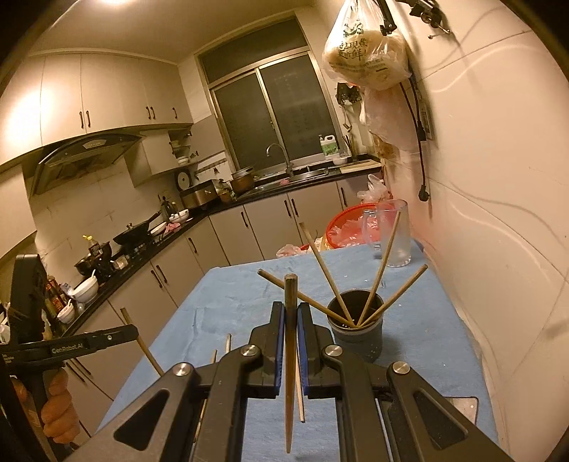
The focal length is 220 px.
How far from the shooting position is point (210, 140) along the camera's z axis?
1965mm

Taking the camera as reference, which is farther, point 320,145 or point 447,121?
point 320,145

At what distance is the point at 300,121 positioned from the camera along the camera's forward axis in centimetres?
183.9

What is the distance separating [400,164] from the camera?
2.788 ft

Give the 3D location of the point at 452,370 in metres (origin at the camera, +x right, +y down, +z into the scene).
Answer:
(0.243, 0.177, 0.218)

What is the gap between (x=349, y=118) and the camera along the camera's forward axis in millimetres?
1595

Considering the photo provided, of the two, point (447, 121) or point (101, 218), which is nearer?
point (447, 121)

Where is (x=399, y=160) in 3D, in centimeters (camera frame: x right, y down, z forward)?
(51.6, -42.0, 86.1)

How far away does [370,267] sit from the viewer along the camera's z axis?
0.52 metres

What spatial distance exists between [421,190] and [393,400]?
0.71 meters

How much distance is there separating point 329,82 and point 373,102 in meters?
1.44

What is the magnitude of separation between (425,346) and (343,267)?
30.9 cm

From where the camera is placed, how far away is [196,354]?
1.343ft

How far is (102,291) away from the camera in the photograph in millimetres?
806

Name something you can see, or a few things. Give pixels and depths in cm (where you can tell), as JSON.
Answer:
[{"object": "cup", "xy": [357, 336], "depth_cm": 25.9}, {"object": "glass", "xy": [402, 244]}]

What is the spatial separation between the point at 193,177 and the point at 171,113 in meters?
0.79

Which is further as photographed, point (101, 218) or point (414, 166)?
point (101, 218)

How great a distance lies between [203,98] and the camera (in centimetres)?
175.4
